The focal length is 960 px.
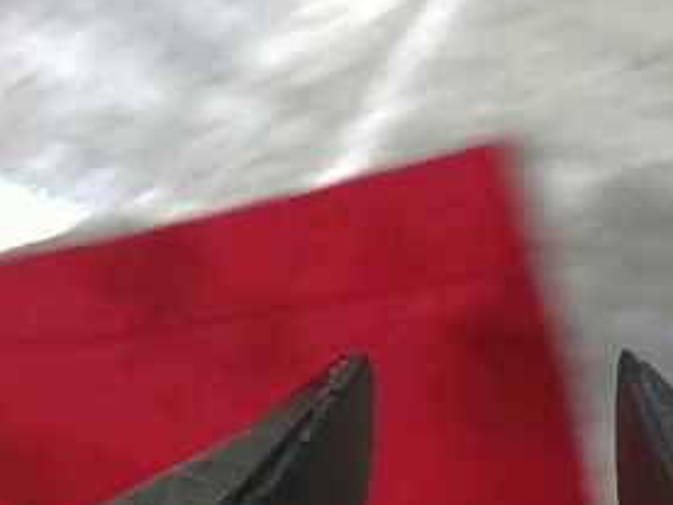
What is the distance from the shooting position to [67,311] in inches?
7.78

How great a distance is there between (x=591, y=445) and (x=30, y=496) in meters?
0.114

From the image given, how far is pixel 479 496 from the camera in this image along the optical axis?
0.183 metres

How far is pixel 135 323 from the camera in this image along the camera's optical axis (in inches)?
7.64

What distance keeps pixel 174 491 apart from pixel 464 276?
8.7cm

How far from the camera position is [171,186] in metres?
0.186

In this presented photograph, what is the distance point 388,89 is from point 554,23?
31 millimetres

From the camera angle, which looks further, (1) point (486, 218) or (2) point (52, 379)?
(2) point (52, 379)

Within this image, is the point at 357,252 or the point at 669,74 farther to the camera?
the point at 357,252

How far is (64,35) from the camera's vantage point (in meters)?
0.184

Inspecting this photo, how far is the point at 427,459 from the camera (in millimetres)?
184

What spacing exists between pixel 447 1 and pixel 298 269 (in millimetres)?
56

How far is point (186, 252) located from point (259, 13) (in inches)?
1.83

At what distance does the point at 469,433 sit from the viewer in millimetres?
181

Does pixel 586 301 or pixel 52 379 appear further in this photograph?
pixel 52 379

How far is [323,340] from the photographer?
0.605 feet

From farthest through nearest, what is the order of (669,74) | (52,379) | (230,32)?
1. (52,379)
2. (230,32)
3. (669,74)

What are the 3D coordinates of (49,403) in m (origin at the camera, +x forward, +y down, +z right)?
(0.203, 0.030, -0.055)

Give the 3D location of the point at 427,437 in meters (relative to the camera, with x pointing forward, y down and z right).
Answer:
(0.183, 0.035, 0.018)

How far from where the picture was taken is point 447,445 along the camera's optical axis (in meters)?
0.183

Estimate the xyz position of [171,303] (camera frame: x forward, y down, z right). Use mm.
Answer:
(191, 10, -30)

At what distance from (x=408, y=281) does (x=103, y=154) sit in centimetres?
6.1

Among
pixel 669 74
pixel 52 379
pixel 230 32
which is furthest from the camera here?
pixel 52 379
